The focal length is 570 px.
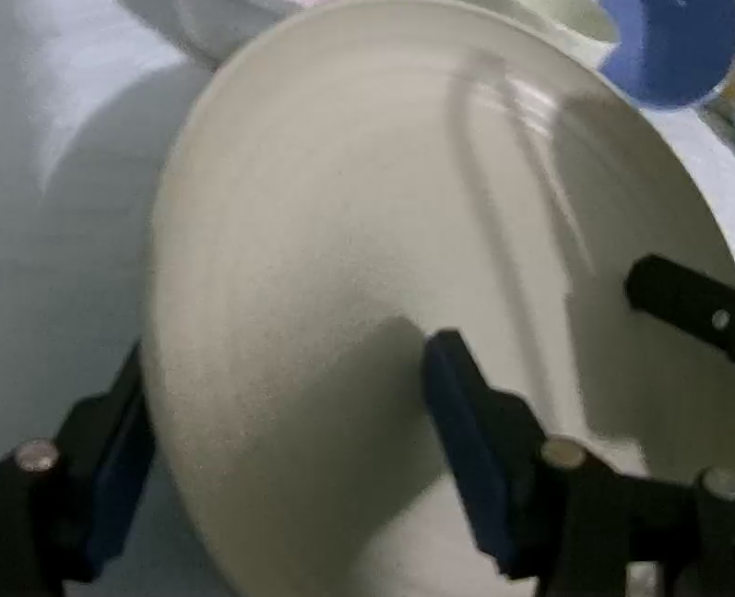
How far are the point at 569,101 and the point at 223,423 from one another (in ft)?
0.515

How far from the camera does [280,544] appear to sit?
9.8 centimetres

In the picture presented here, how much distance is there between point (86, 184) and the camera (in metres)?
0.170

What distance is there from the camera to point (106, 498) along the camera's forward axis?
75mm

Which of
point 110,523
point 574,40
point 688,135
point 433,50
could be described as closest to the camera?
point 110,523

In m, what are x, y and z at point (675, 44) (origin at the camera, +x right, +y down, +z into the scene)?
(0.278, -0.205, 0.406)

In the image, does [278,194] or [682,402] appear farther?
[682,402]

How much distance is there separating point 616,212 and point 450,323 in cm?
8.6

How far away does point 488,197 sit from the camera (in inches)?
6.48

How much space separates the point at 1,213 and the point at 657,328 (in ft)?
0.722

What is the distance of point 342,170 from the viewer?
0.140 metres

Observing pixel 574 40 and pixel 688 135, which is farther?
pixel 688 135

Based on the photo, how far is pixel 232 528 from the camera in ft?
0.292

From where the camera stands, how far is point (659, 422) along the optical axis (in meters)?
0.165

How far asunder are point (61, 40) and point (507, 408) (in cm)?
22.6

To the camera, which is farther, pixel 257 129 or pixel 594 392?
pixel 594 392

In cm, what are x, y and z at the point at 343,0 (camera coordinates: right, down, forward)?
(-0.5, -7.6, 13.1)

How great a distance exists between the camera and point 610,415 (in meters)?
0.161

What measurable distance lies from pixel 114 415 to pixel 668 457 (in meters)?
0.160

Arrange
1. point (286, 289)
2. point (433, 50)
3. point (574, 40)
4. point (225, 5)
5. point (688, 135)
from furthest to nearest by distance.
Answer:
point (688, 135) > point (574, 40) > point (225, 5) > point (433, 50) > point (286, 289)

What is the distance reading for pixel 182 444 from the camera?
84mm

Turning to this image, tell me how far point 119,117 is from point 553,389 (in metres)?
0.178

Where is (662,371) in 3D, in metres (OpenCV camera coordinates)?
(0.100, 0.028, 0.173)
